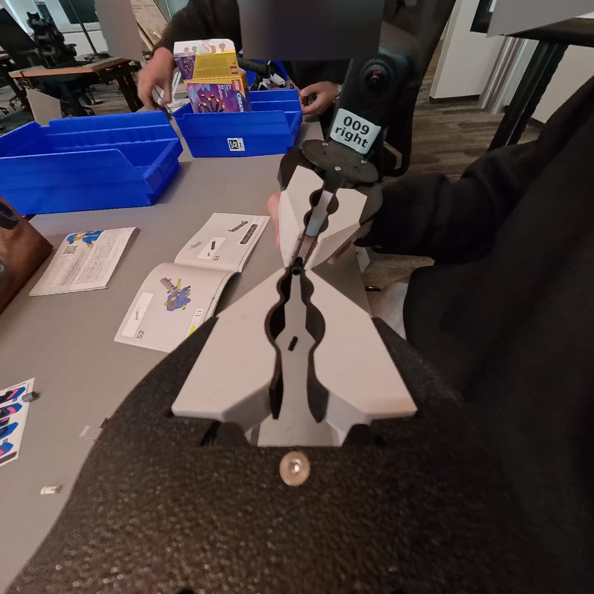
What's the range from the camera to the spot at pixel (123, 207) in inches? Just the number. 18.5
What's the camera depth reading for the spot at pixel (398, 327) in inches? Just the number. 13.0
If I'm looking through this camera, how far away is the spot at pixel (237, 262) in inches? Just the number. 13.6
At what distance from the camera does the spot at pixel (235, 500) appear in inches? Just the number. 1.8
